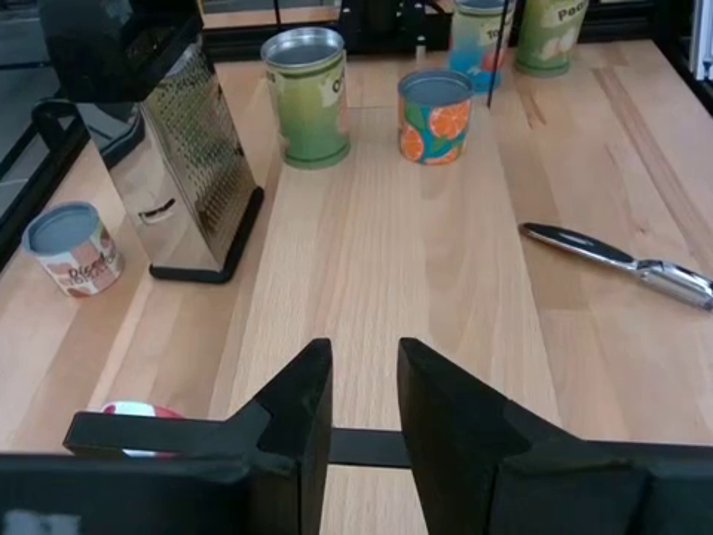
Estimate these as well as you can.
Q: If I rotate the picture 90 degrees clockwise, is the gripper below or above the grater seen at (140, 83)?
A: below
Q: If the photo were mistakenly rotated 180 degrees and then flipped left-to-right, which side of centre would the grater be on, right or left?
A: left
